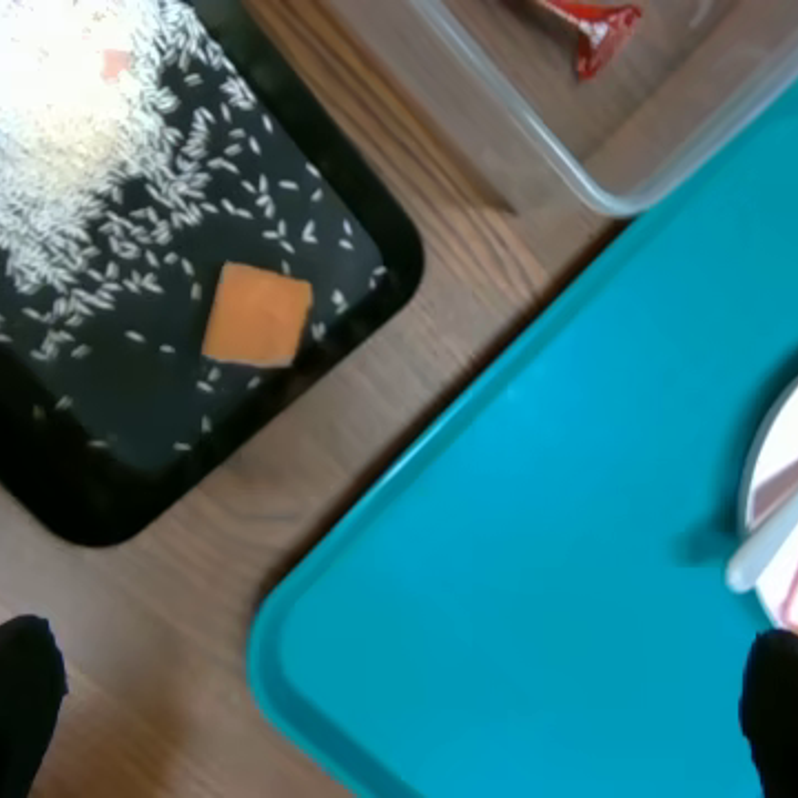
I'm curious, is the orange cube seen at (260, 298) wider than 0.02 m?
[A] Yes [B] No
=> [A]
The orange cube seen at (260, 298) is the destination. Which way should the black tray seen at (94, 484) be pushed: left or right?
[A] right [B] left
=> [A]
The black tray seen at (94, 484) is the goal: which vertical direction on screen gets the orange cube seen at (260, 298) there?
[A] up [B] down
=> [B]
